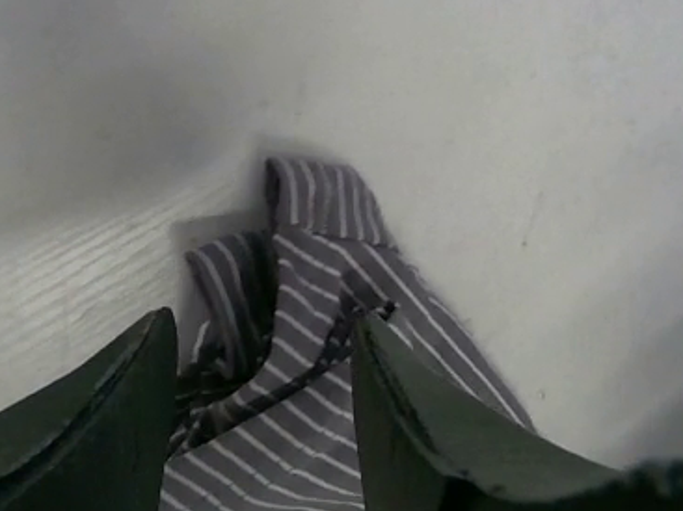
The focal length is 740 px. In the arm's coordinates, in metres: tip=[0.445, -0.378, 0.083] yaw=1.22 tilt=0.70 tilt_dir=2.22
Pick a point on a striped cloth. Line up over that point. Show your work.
Striped cloth: at (263, 471)
Going straight down, the gripper lands at: (183, 238)
Offset right in the picture ≈ 0.017 m
Offset up in the picture ≈ -0.074 m
Picture right, in the arm's axes = (cos(yaw), sin(yaw)) = (cos(1.22), sin(1.22)) = (0.344, 0.939)
Picture up, in the arm's axes = (-sin(yaw), cos(yaw)) = (-0.939, 0.344)
Move = offset right · picture right + offset up · picture up = 0.017 · (0.344, 0.939) + (-0.074) · (-0.939, 0.344) = (0.075, -0.009) m
Goal = tip + move = (0.445, -0.378) + (0.075, -0.009) = (0.520, -0.387) m
Distance to move = √(0.075² + (-0.009)²) = 0.076 m
Lined up before moving (within 0.02 m)? 0.076 ≥ 0.02, so no
